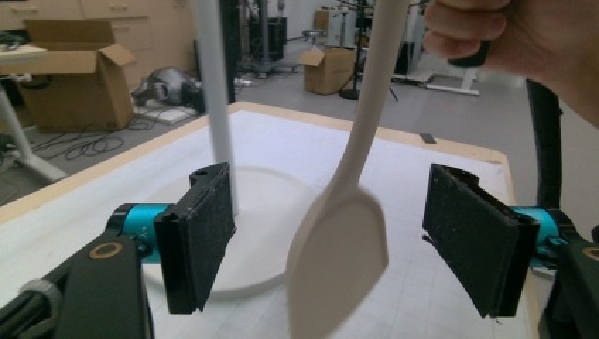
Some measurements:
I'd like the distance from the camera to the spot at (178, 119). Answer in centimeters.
Roughly 226.1 cm from the viewpoint.
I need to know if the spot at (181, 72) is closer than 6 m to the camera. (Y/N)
Y
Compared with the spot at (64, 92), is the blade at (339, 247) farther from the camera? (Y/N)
N
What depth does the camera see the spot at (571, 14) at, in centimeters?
Depth: 16.9 cm.
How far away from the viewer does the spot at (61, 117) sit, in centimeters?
It's roughly 199.1 cm from the lens.
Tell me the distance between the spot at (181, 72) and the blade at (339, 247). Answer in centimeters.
Best guess: 264.2 cm.
